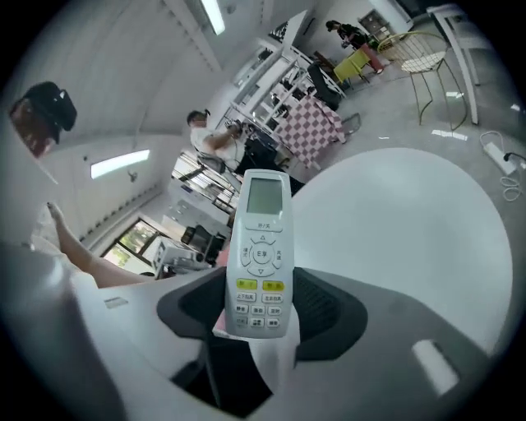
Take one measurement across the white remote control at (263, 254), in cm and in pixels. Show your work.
Actual span ~ 5.1 cm
Endpoints: (229, 253), (294, 255)
Span in pixels = sqrt((294 - 229)**2 + (255 - 253)**2) = 65 px
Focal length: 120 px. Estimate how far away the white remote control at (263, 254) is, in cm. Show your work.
Distance from the camera = focal length * actual span / span in pixels = 120 * 5.1 / 65 = 9.4 cm
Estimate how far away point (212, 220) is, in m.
3.608
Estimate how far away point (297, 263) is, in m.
0.238
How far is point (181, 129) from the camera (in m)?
2.749
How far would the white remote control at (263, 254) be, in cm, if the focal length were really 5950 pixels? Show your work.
Distance from the camera = focal length * actual span / span in pixels = 5950 * 5.1 / 65 = 466.8 cm
